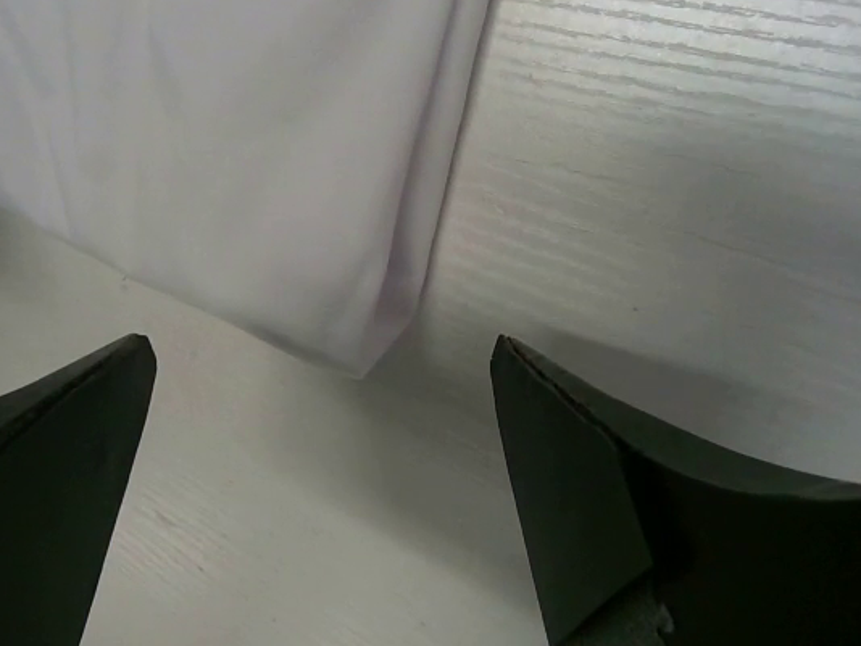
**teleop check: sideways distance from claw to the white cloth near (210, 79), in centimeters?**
Best guess: 4.0 centimeters left.

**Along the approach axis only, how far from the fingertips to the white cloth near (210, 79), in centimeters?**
Looks like 10.0 centimeters.

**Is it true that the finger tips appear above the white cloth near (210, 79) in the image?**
No.

